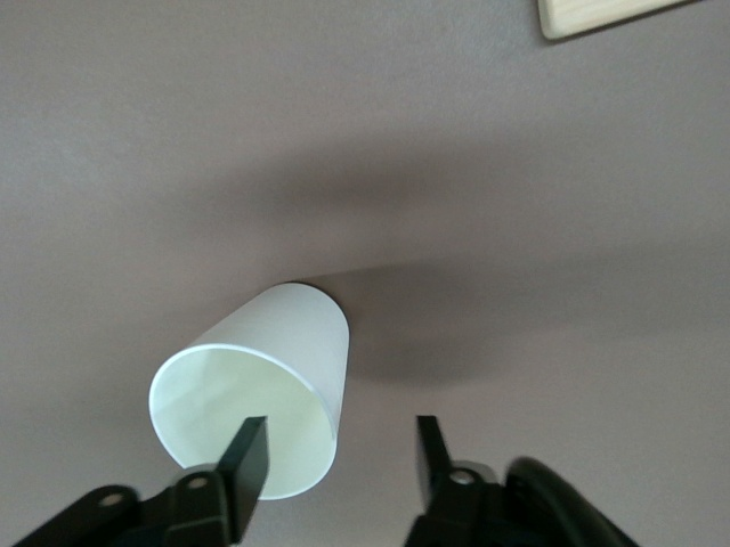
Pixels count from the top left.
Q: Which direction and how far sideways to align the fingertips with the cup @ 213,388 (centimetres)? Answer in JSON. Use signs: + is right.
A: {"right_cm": -6}
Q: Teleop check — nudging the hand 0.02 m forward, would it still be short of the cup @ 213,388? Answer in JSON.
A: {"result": true}
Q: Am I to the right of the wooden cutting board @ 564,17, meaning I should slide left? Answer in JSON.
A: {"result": false}
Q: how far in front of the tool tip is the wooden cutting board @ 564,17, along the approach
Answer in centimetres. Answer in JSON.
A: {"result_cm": 2}
